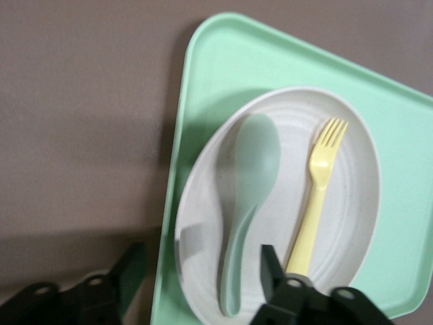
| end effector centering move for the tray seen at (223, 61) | 0.014 m to the right, then 0.132 m up |
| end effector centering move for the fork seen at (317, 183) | 0.096 m to the right, then 0.041 m up |
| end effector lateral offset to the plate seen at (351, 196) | 0.139 m to the right |
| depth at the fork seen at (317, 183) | 0.226 m |
